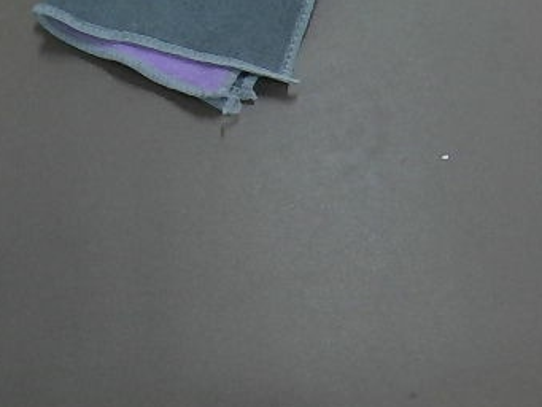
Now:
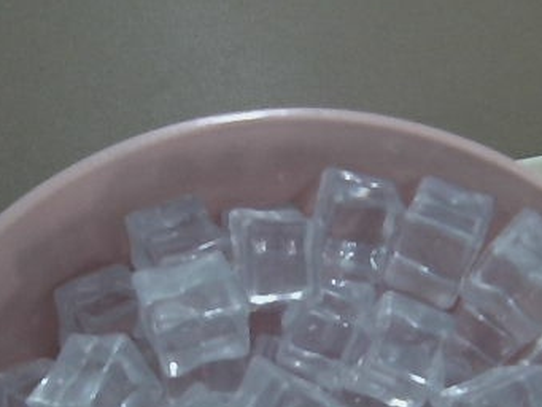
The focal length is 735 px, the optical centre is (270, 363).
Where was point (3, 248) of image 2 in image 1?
out of view
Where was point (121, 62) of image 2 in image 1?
[205, 273]
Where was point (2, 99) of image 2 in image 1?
[97, 292]
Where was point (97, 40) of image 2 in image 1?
[188, 249]
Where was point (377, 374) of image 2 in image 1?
out of view
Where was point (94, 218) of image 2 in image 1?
out of view
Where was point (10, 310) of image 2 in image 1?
out of view
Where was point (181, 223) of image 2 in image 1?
out of view
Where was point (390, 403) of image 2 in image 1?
out of view
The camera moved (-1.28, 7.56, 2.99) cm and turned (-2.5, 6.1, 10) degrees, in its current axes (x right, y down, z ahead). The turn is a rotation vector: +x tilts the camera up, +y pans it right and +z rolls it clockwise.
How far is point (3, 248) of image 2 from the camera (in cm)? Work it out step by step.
Match in image 1: out of view, so can't triangulate
Depth by eye: about 17.6 cm
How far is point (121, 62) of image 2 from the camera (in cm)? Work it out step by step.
Match in image 1: (205, 273)
Lens distortion: small
Without the rotation = (205, 273) rotated by (2.5, -6.1, -10) degrees = (107, 259)
Shift in y = 259 - 62 = 197 px
Pixels from centre = 259 - 363 = -104 px
Depth = (focal length * move down - pixels from centre * move ahead) / shift = (735 * 7.56 - (-104) * 2.99) / 197 = (5556.6 - (-310.96)) / 197 = 5867.56 / 197 = 29.8 cm
